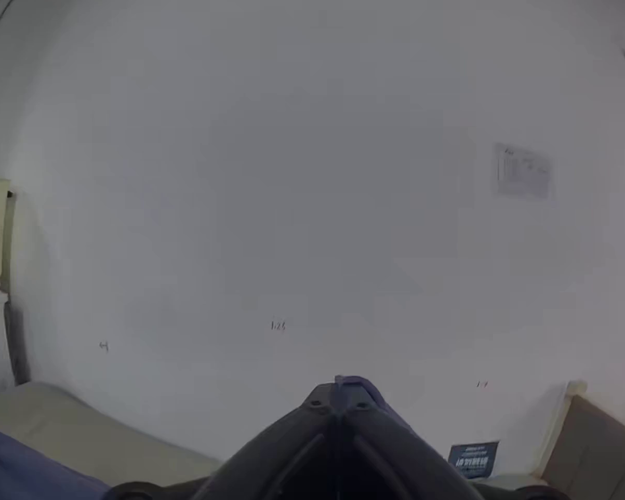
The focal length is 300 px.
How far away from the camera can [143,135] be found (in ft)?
2.428

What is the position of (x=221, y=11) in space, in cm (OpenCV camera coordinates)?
(-32.1, -77.7, 74.0)

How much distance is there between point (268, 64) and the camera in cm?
75.7

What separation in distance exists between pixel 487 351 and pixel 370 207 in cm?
60.9

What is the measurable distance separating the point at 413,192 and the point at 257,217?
435mm

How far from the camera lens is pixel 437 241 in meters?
0.798

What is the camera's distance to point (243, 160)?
761 mm

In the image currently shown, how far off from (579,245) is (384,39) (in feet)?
3.457

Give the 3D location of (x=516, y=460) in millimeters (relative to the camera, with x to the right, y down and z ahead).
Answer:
(672, 717, 662)

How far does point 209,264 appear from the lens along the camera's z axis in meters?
0.761

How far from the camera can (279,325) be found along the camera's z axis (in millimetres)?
775

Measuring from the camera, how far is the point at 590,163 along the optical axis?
2.747 ft

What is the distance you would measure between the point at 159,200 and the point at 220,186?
0.180 meters

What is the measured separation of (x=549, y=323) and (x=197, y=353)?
1195mm

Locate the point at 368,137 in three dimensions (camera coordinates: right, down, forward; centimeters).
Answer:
(15.2, -31.7, 78.1)

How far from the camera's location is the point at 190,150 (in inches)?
29.55

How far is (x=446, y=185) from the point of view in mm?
797

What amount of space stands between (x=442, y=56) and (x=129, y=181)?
105.5 cm
